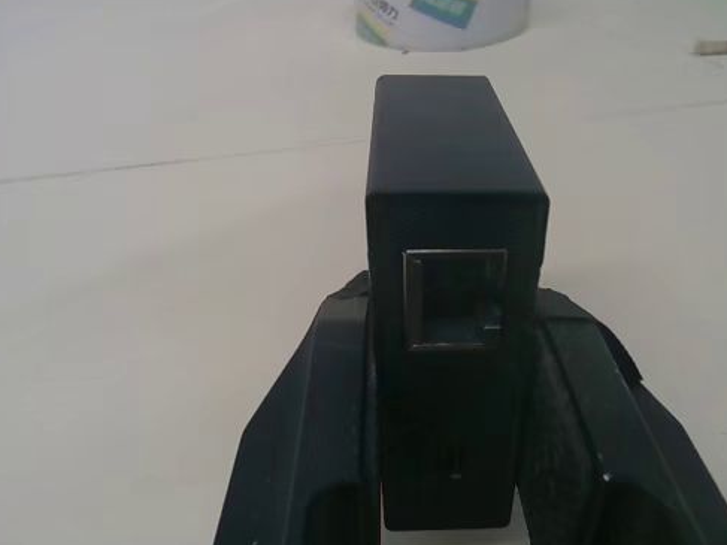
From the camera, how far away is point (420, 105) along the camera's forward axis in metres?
0.087

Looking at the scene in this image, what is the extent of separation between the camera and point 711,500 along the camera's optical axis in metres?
0.058

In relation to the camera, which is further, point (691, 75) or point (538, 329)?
point (691, 75)

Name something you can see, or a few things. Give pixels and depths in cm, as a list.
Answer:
- black box (451,208): 6.5 cm

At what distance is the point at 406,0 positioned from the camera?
0.268 m

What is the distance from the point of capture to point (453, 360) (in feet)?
0.239

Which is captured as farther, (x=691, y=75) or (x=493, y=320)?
(x=691, y=75)

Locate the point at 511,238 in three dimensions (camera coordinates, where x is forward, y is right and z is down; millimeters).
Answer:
(67, 17, -4)

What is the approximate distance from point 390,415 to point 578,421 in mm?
24

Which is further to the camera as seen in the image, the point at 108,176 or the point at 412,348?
the point at 108,176

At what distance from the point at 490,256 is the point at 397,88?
4.0 cm

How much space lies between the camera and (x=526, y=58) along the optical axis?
259 mm

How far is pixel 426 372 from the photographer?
7.4 centimetres

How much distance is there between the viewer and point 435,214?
6.6cm

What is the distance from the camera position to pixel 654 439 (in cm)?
6.1

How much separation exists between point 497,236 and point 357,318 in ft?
0.076

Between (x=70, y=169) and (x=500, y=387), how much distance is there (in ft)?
0.624

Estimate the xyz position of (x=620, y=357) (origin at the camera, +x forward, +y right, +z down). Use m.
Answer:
(0.071, 0.032, 0.010)
